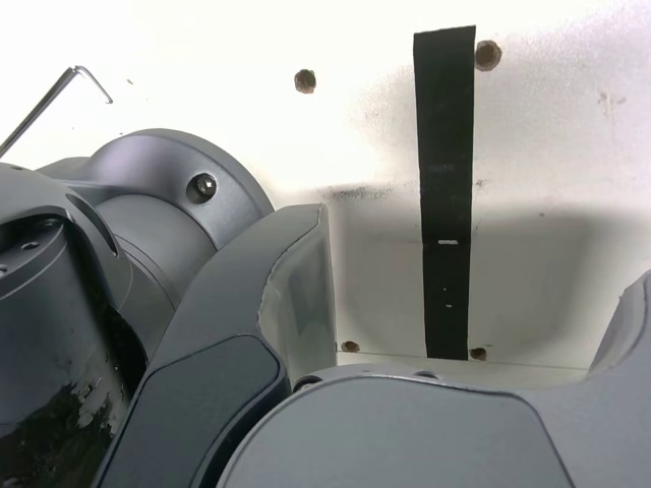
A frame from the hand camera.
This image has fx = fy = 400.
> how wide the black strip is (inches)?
It measures about 0.8 inches.
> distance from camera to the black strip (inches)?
Roughly 6.3 inches.
